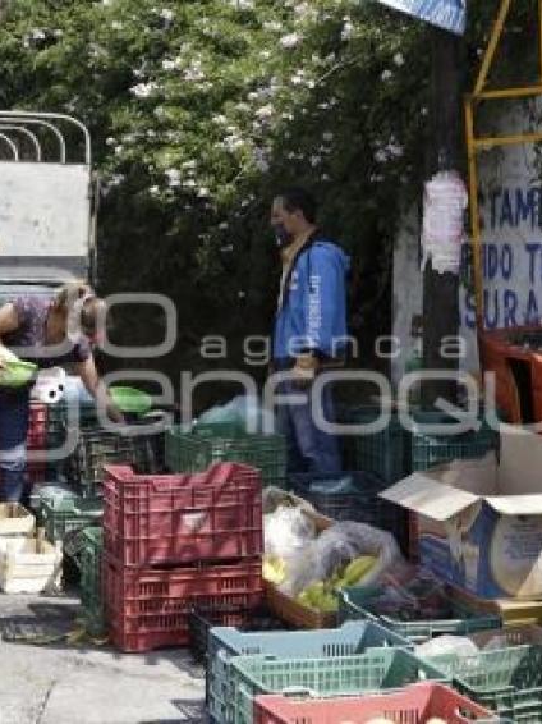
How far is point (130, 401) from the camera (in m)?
8.961
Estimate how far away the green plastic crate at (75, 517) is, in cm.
752.7
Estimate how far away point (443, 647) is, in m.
4.871
